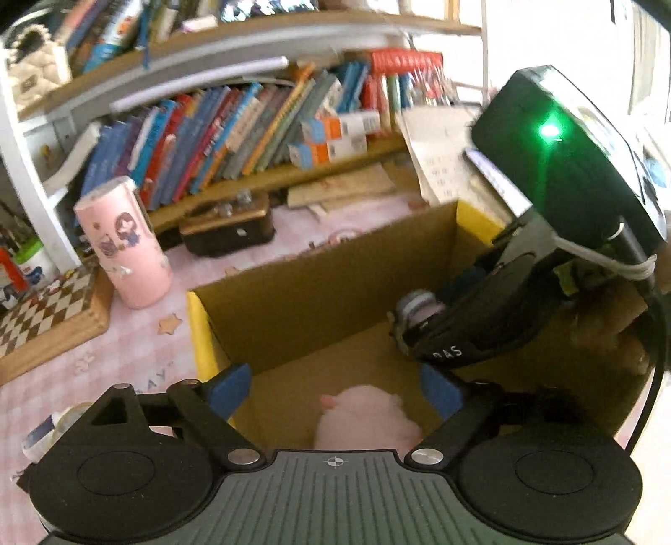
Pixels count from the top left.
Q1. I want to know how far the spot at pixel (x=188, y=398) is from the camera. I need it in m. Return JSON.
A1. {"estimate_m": 0.085}

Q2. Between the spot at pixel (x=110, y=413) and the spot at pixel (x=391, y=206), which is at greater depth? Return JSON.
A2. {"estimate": "spot at pixel (x=391, y=206)"}

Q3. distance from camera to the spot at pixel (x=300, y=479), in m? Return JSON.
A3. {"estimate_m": 0.054}

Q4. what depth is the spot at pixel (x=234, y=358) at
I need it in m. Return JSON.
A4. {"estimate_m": 0.255}

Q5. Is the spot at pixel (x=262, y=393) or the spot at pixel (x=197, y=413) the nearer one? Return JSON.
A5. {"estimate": "spot at pixel (x=197, y=413)"}

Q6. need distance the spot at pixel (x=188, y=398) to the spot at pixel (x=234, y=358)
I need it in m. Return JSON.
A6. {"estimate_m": 0.178}

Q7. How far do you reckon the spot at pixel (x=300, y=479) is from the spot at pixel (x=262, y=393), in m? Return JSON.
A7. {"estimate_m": 0.231}

